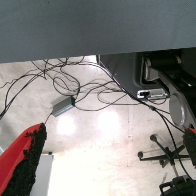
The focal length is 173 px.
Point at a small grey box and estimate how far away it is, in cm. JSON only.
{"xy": [63, 107], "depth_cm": 138.0}
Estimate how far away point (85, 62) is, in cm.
122.6
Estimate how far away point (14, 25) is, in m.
0.183
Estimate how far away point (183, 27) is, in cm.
19.4
